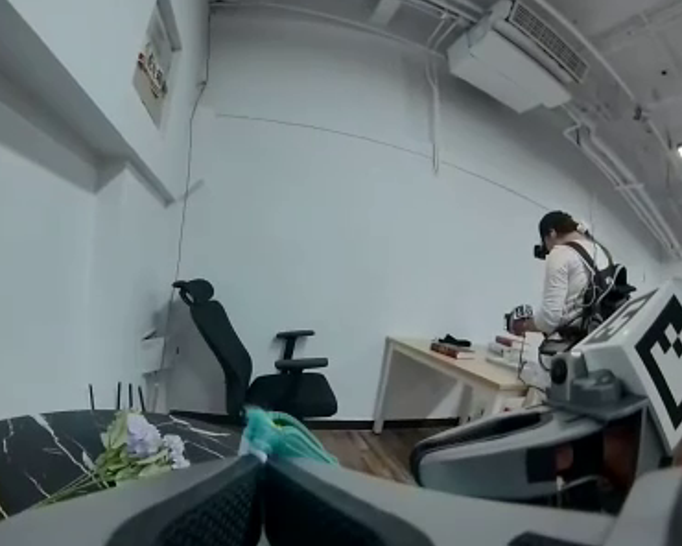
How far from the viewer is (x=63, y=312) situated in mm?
591

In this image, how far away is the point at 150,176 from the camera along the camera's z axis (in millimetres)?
1040

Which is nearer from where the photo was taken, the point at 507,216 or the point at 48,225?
the point at 48,225

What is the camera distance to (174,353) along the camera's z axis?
1.324 meters

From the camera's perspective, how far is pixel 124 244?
2.898ft

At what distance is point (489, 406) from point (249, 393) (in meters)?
1.193

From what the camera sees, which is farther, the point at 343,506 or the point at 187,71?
the point at 187,71

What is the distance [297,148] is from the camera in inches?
71.53

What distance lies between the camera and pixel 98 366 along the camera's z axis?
750mm

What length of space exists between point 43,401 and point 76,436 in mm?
396

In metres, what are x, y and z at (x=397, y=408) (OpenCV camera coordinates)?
(0.487, 1.046, 2.101)

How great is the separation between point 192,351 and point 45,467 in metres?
1.420

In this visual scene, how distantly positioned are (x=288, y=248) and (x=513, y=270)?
2042 mm

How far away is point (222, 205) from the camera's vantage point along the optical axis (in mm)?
1627

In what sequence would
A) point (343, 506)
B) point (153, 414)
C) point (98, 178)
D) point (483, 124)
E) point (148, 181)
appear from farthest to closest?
point (483, 124)
point (148, 181)
point (98, 178)
point (153, 414)
point (343, 506)

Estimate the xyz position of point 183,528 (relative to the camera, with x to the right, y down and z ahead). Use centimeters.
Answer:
(-3.6, 6.5, 4.4)

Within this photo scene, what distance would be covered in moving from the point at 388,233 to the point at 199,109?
1.513m

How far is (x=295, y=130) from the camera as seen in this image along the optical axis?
1.818 metres

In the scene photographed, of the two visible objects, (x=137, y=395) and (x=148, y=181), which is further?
(x=148, y=181)

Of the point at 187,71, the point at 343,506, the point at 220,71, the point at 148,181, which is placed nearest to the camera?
the point at 343,506

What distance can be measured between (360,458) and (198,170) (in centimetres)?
211.8

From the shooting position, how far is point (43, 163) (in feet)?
1.524

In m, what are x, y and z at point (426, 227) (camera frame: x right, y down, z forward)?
(0.641, -0.340, 2.168)
